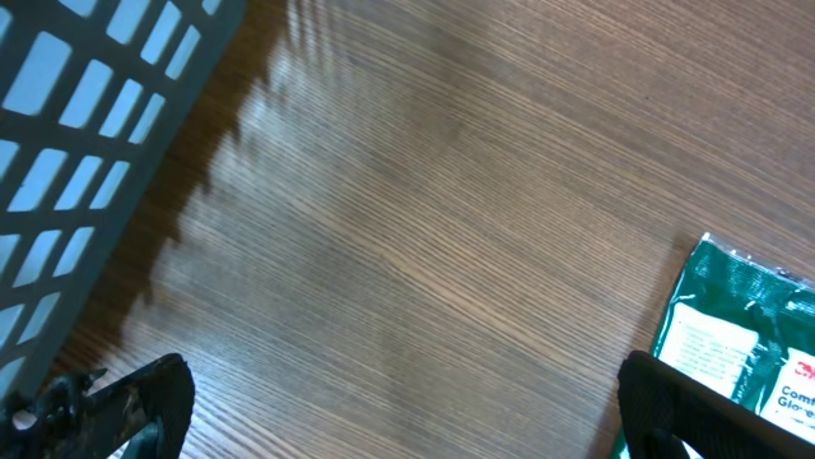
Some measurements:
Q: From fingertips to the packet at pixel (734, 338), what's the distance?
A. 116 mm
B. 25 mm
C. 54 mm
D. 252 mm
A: D. 252 mm
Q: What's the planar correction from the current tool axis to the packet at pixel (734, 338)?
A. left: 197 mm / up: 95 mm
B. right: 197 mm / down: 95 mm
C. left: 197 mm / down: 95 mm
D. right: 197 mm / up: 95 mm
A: B. right: 197 mm / down: 95 mm
